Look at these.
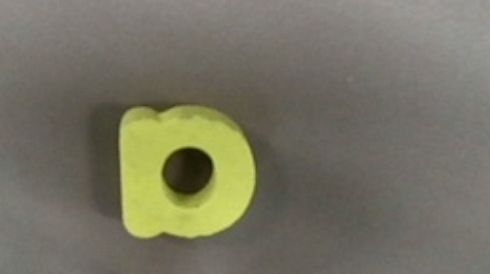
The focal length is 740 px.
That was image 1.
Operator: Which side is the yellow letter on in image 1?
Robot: Left
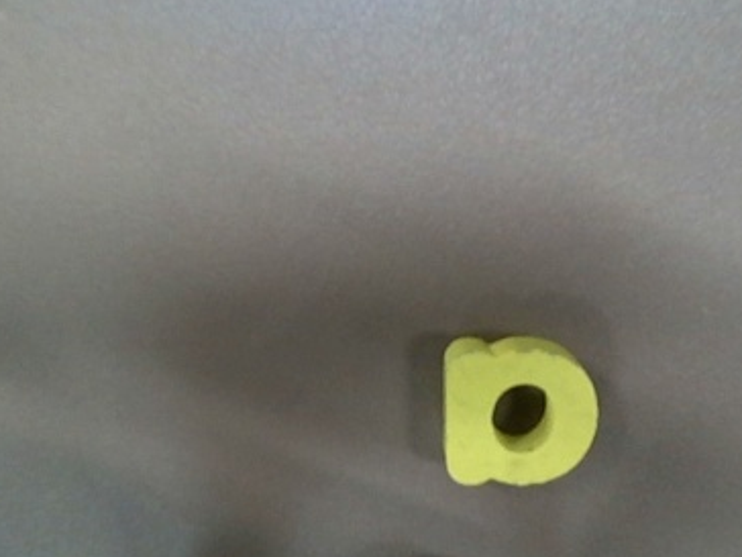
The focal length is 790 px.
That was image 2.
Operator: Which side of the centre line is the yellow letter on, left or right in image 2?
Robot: Right
